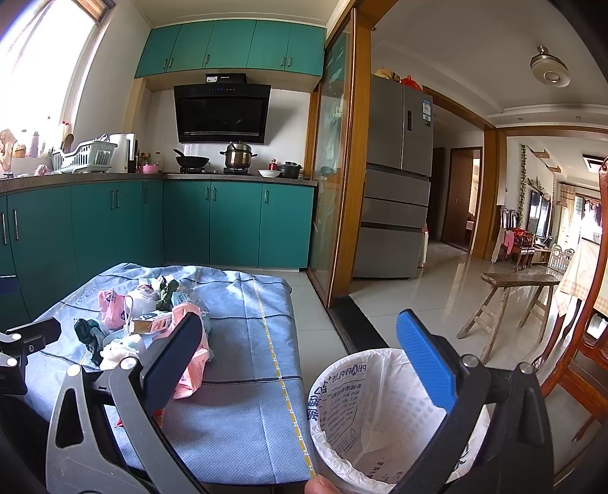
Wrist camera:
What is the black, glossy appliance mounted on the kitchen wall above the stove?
A range hood
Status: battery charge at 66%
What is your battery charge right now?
Your status message says my battery charge is at 66%.
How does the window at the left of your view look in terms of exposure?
The window is overexposed and looks bright white.
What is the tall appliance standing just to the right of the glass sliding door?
A refrigerator
Depth to point <229, 415>, please. (in feet)
That's 0.7 feet.
In this picture, how far from the camera is the wastebasket at <380, 422> in feet?
It's 1.2 feet away.
